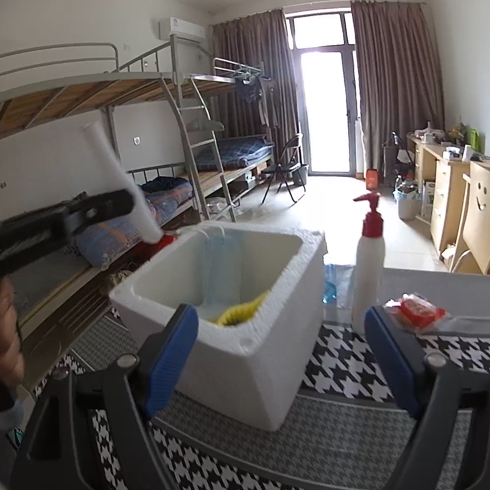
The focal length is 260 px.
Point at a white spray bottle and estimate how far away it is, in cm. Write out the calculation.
Pixel: (367, 272)
Edges: (355, 263), (383, 264)
Span in the image = sqrt((383 - 355)**2 + (264 - 263)**2) = 28 px
Real span ~ 3.4 cm
Depth = focal length * real span / span in the image = 260 * 3.4 / 28 = 31.6 cm
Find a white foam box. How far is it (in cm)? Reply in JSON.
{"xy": [245, 369], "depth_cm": 15.8}
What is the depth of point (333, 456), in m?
0.19
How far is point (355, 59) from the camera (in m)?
2.87
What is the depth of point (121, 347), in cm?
34.3
